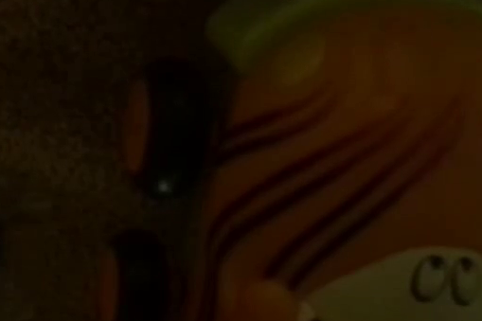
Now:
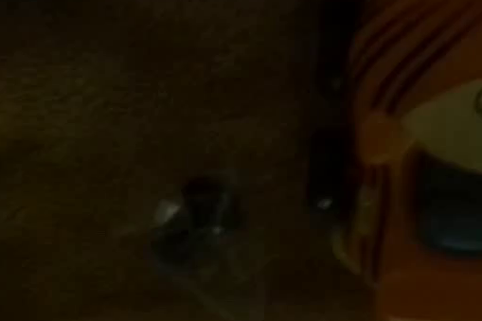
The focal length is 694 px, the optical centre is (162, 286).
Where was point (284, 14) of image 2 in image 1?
[83, 1]
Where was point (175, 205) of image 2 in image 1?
out of view
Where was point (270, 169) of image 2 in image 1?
[44, 201]
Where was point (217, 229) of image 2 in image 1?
out of view
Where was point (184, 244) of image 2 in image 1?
out of view
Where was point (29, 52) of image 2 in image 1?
out of view
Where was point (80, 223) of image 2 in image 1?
out of view
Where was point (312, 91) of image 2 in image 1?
[110, 113]
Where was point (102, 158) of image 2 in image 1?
out of view
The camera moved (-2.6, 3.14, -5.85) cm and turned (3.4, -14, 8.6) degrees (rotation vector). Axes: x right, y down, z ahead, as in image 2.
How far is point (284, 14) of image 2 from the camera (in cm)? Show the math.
Same point in image 1: (83, 1)
Lens distortion: small
With the camera's turn undone = (83, 1) rotated by (-3.4, 14, -8.6) degrees = (215, 51)
Shift in x = 215 − 284 = -69 px
Pixels from centre = 215 − 162 = 53 px
Depth = (focal length × move right − pixels from centre × move ahead) / shift = (694 × (-2.6) − 53 × (-5.85)) / (-69) = (-1804.4 − (-310.05)) / (-69) = -1494.35 / (-69) = 21.7 cm
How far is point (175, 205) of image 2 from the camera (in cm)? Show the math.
Same point in image 1: out of view, so can't triangulate
Depth by eye ≈ 25.4 cm
